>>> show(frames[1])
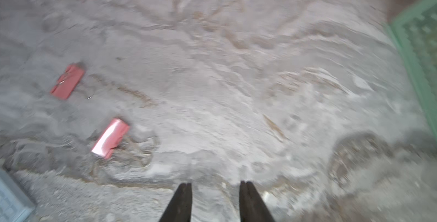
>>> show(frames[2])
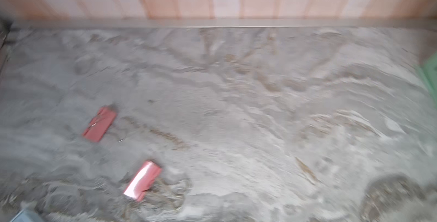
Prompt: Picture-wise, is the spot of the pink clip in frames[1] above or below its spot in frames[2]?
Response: above

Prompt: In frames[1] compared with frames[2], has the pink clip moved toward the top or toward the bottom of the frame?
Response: toward the top

